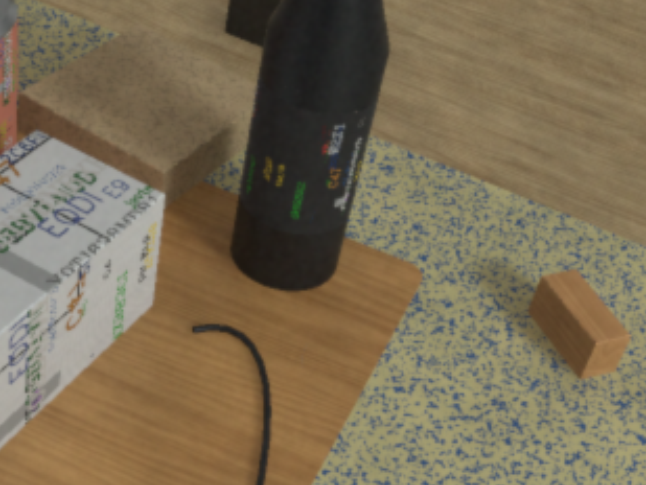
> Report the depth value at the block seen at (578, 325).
Close to 66.9 centimetres.
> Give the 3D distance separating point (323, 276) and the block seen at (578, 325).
It comes to 13.7 centimetres.
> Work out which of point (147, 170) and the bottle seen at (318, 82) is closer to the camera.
The bottle seen at (318, 82).
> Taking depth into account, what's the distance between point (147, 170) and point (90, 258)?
Approximately 14.3 centimetres.
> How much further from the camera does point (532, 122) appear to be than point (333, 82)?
Looks like 145.3 centimetres.
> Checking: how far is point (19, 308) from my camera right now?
Close to 54.0 centimetres.
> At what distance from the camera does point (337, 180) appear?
That's 64.7 centimetres.
